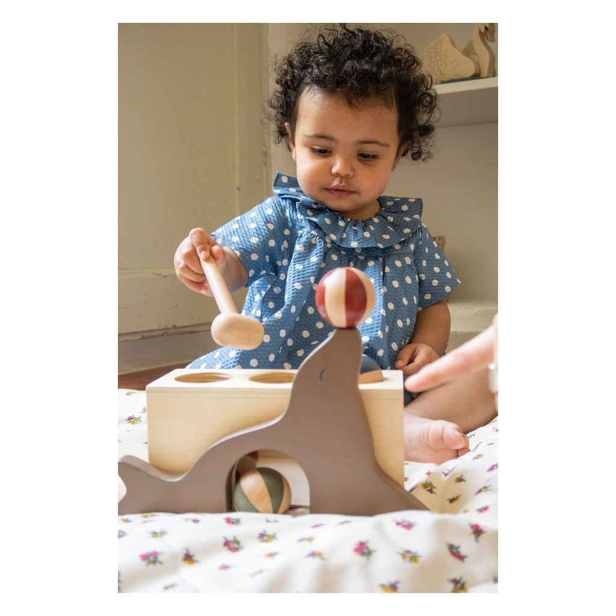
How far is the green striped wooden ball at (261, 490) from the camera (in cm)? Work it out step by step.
Opposite edges: (233, 491), (290, 491)
True size ≈ 4.1 cm
Apparent size = 290 − 233 = 57 px
Focal length ≈ 680 px
Distance = focal length × true size ÷ apparent size = 680 × 4.1 ÷ 57 = 48.9 cm
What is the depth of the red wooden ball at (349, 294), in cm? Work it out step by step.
Opposite edges: (345, 267), (345, 328)
True size ≈ 3.8 cm
Apparent size = 328 − 267 = 61 px
Distance = focal length × true size ÷ apparent size = 680 × 3.8 ÷ 61 = 42.4 cm
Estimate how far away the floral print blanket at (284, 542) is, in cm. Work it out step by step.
Opposite edges: (117, 518), (497, 518)
True size ≈ 22.5 cm
Apparent size = 497 − 117 = 380 px
Distance = focal length × true size ÷ apparent size = 680 × 22.5 ÷ 380 = 40.3 cm
